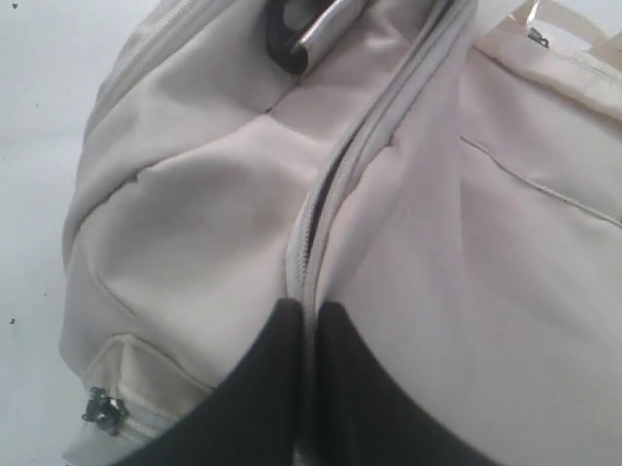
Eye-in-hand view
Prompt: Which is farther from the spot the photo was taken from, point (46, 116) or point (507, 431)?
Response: Point (46, 116).

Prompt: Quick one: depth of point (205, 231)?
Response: Approx. 15.3 cm.

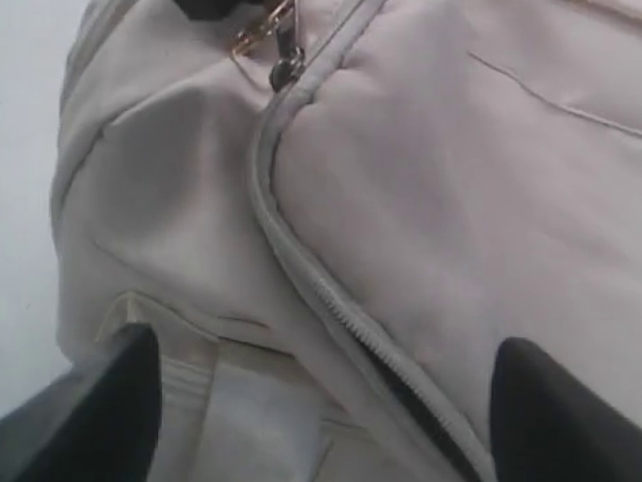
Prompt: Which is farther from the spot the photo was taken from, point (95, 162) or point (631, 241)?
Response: Point (631, 241).

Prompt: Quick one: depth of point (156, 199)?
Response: Approx. 21.2 cm.

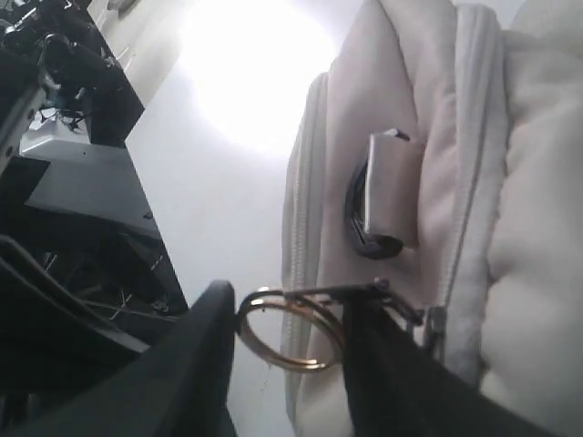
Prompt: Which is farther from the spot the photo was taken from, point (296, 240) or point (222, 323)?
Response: Point (296, 240).

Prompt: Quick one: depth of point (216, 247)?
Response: Approx. 48.2 cm.

